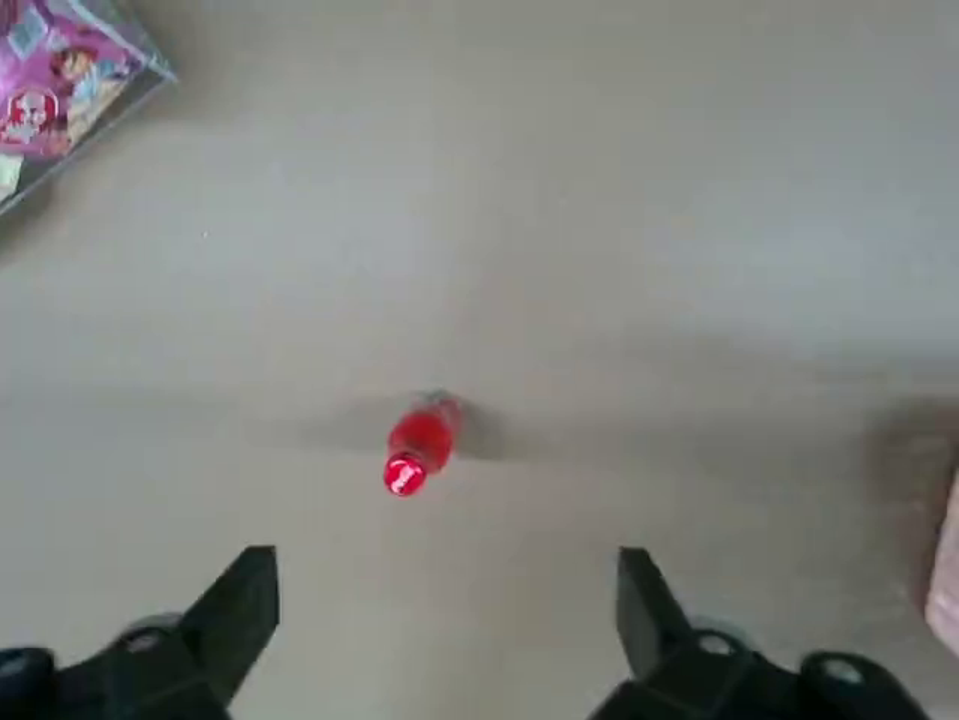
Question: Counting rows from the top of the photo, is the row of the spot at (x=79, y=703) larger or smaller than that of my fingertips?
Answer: larger

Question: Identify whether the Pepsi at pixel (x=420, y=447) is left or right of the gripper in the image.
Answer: left

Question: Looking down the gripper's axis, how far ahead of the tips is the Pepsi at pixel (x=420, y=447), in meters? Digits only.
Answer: 0.272

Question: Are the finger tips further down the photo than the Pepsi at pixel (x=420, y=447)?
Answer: yes

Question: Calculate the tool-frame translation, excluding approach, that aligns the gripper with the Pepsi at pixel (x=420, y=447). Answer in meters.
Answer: 0.042 to the left and 0.043 down

